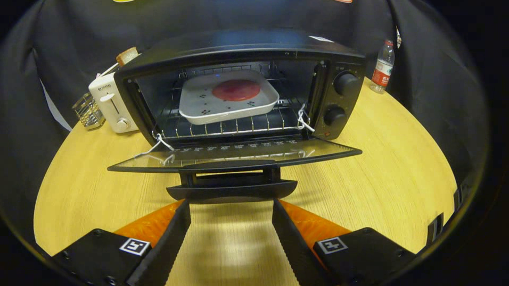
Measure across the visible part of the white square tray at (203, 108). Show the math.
Physical span ≈ 15.2 cm
Opposite edges: (178, 104), (273, 87)
Span in pixels = √((273 − 178)² + (104 − 87)²) = 97 px
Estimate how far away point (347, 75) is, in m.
0.16
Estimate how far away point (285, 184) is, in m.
0.13
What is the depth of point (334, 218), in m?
0.16
